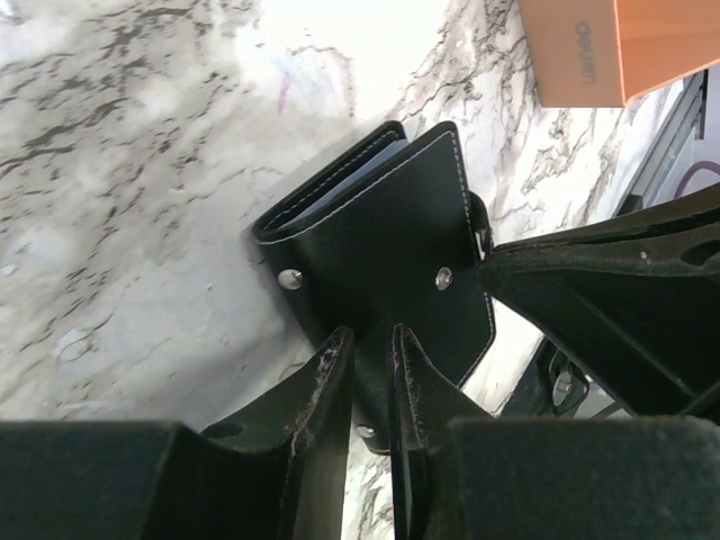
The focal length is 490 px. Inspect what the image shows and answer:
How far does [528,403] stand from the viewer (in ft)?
1.063

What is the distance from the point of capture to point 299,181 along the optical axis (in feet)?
0.488

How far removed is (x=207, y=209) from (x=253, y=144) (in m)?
0.022

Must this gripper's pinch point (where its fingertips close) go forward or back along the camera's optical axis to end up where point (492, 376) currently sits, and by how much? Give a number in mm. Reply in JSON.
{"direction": "forward", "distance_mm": 125}

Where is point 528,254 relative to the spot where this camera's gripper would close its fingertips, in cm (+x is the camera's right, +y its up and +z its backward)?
(5.2, 2.6, -1.1)

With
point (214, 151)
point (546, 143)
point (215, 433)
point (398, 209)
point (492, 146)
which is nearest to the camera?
point (215, 433)

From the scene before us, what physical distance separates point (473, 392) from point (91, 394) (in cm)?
19.3

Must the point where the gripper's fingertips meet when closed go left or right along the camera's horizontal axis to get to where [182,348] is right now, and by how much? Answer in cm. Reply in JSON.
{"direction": "left", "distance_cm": 5.1}

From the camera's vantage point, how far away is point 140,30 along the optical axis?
110mm

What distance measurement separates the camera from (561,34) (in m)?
0.216

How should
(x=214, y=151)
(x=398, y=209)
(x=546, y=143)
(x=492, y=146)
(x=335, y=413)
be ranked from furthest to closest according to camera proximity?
(x=546, y=143)
(x=492, y=146)
(x=398, y=209)
(x=214, y=151)
(x=335, y=413)

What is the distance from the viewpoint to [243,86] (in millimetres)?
130

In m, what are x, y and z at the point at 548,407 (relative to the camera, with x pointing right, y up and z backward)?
(0.138, -0.101, -0.344)

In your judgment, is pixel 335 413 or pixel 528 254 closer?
pixel 335 413

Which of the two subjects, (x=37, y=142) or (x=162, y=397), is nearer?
(x=37, y=142)

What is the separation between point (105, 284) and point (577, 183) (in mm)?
289

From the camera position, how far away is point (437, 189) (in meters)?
0.164

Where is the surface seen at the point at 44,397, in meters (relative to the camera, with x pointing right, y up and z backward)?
(-0.069, -0.028, -0.111)

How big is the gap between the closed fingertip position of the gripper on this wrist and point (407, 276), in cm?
2.7

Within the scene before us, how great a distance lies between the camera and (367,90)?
0.161 m

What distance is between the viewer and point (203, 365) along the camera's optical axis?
137 mm

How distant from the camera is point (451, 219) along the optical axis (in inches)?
6.79

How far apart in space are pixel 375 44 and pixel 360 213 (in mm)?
59

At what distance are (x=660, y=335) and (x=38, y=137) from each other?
0.536 ft

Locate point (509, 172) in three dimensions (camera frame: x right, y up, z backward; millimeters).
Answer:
(76, 49, -243)

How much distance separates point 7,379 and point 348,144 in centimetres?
10.9
